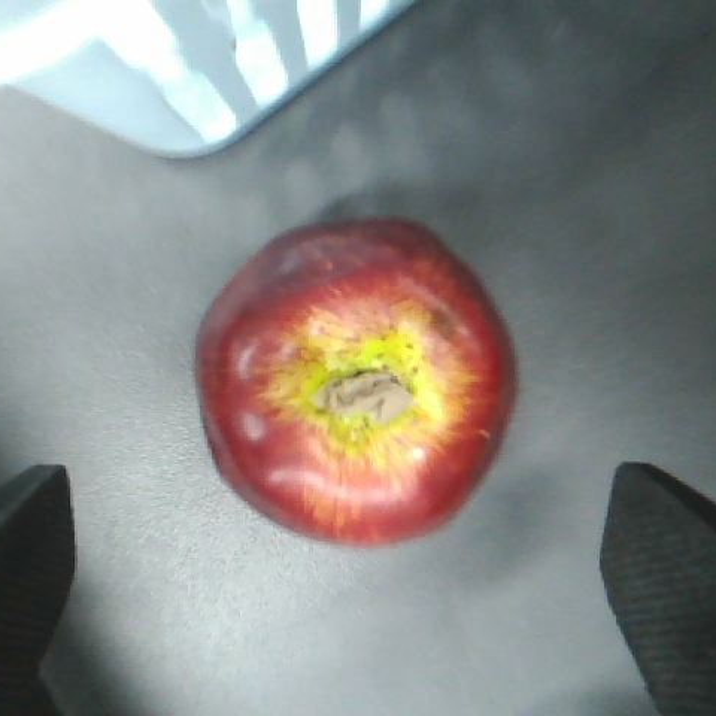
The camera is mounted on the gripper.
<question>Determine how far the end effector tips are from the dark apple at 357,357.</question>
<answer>~28 millimetres.</answer>
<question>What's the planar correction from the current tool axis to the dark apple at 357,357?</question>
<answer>3 millimetres right / 21 millimetres up.</answer>
